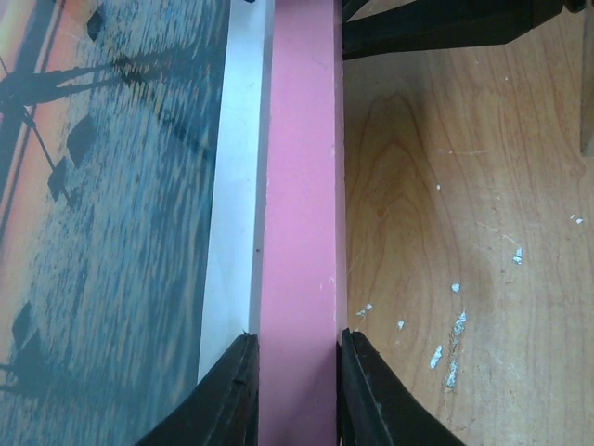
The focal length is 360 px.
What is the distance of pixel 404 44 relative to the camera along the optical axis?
0.127 meters

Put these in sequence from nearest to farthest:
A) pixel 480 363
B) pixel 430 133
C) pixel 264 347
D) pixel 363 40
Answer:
pixel 264 347 < pixel 363 40 < pixel 480 363 < pixel 430 133

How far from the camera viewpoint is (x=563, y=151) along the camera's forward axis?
0.173 metres

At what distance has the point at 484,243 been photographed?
16.6cm

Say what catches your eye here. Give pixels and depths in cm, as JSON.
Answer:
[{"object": "pink frame rail", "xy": [301, 167], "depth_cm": 9.4}, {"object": "white mat", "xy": [237, 186], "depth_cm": 13.6}]

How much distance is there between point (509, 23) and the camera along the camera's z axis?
0.377 feet

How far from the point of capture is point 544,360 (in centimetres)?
15.1

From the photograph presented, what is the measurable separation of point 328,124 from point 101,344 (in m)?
0.126

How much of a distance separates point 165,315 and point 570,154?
19.9 cm

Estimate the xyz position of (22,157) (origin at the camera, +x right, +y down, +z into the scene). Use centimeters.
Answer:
(-13.1, -3.2, 17.3)

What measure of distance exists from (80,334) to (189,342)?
0.048m

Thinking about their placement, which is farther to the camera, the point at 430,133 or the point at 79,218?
the point at 430,133

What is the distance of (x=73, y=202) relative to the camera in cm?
16.2

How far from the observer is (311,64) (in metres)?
0.100

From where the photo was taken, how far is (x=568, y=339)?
15.2 cm

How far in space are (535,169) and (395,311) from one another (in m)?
0.096

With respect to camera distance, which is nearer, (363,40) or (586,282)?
(363,40)

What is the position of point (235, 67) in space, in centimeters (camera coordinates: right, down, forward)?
(-2.4, -6.4, 14.8)
